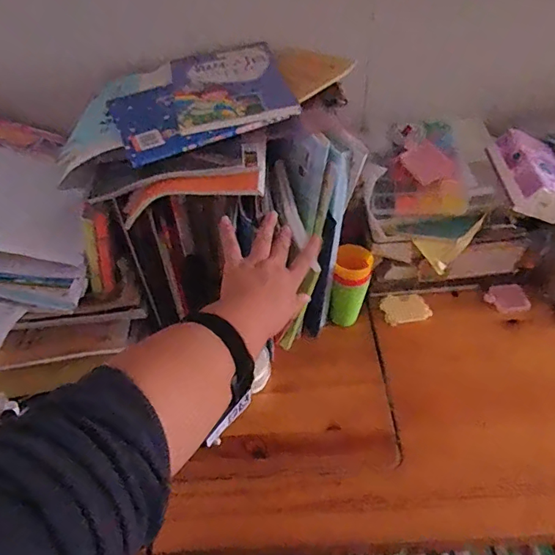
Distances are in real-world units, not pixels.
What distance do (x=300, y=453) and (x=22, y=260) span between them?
1.443ft

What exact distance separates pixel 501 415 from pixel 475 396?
0.04 meters

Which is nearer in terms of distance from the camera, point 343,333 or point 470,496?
point 470,496

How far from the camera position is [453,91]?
83.3 cm

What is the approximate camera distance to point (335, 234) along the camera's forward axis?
24.89 inches

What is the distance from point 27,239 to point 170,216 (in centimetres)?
19.3

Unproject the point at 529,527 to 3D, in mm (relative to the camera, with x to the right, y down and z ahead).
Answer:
(285, 284, 535)

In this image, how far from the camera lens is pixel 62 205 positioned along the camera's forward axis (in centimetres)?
61.7

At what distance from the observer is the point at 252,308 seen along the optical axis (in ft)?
1.41

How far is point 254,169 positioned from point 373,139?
38.0 cm

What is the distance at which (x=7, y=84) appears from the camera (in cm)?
100.1

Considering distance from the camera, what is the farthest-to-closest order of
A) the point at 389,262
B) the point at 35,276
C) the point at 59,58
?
1. the point at 59,58
2. the point at 389,262
3. the point at 35,276

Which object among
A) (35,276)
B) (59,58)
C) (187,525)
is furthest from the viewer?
(59,58)

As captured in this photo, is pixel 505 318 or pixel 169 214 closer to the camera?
pixel 169 214

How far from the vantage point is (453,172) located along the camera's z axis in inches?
28.16

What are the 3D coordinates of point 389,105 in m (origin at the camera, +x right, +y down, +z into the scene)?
(0.192, -0.296, 0.813)

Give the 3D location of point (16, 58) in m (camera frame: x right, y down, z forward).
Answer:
(-0.528, -0.443, 0.954)

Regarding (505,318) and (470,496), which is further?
(505,318)

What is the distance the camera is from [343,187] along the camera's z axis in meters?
0.58

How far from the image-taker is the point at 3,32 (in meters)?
0.87

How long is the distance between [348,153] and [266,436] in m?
0.38

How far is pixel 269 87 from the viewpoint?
0.61 meters

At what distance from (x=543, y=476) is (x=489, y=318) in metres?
0.25
